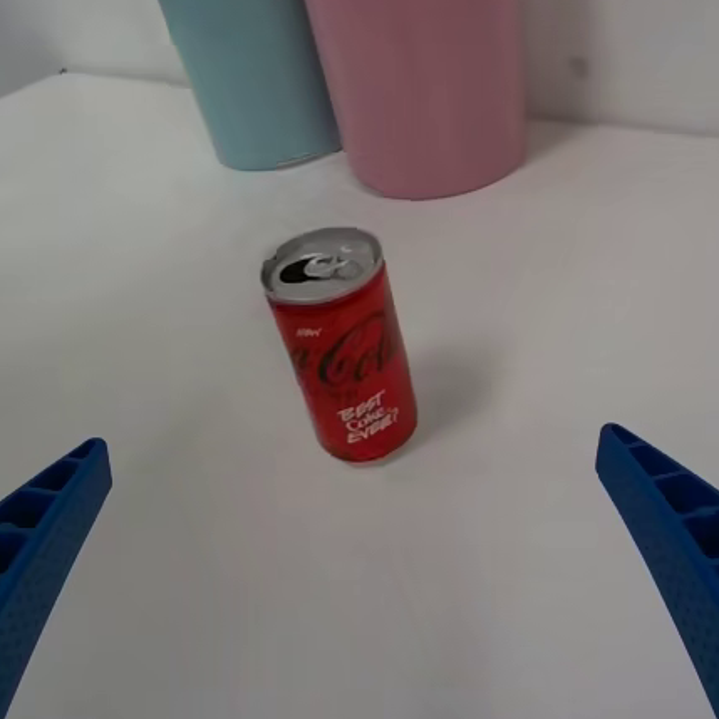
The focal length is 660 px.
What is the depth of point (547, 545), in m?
0.258
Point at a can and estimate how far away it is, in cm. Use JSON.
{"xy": [332, 305], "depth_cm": 25.6}
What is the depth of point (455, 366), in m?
0.350
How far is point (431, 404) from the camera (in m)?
0.331
